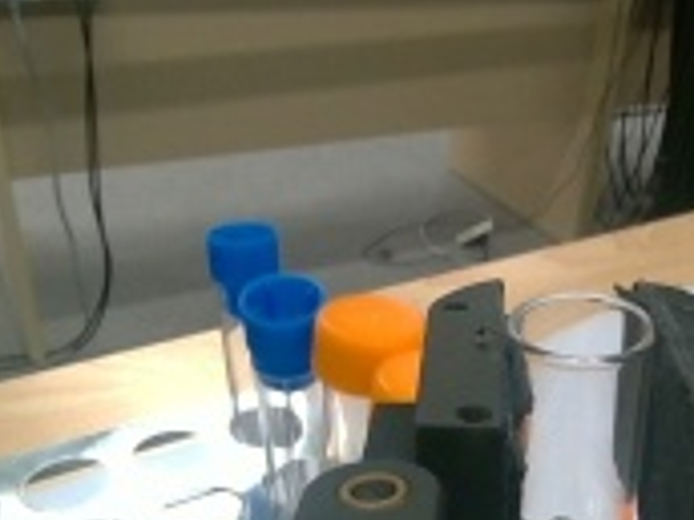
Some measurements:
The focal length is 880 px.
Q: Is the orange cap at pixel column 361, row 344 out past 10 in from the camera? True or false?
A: False.
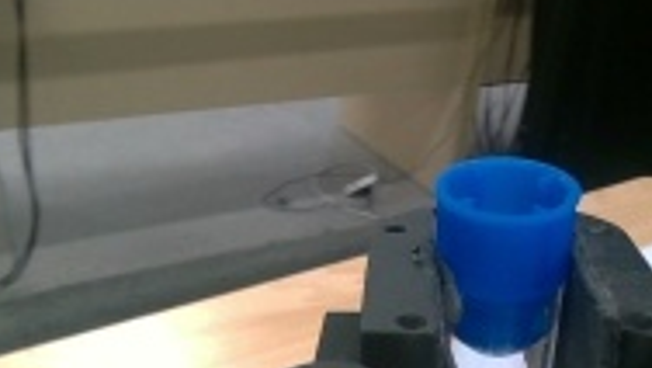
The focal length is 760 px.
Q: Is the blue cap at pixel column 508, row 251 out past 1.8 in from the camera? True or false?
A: True.
